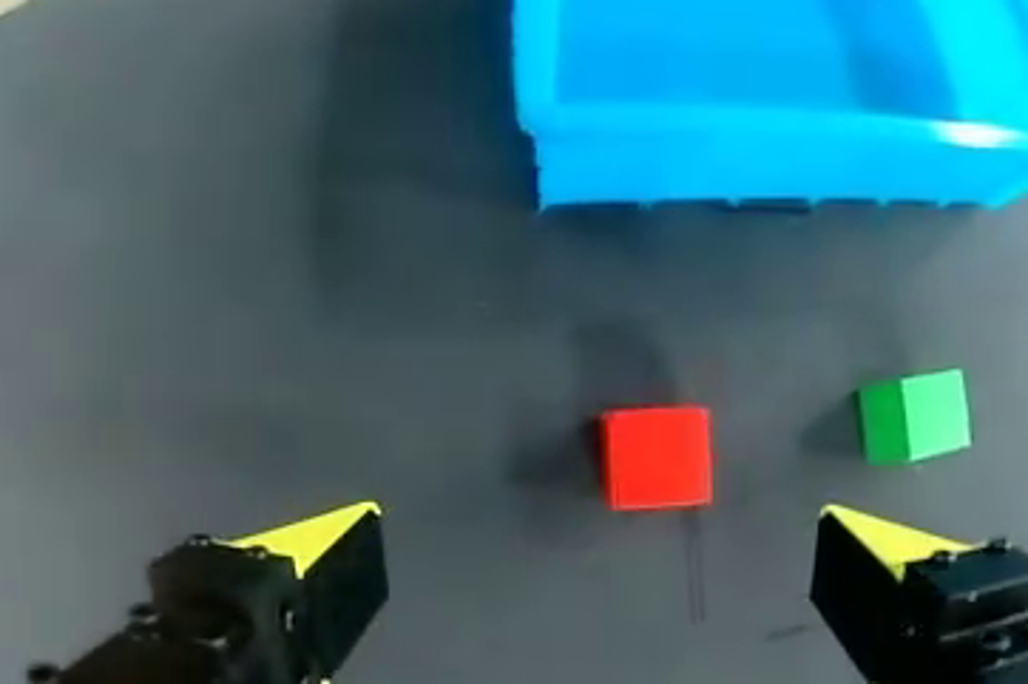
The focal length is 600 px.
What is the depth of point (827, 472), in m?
0.202
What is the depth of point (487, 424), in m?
0.196
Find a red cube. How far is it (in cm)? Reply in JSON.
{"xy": [657, 452], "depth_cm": 17.2}
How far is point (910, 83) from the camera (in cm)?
24.8
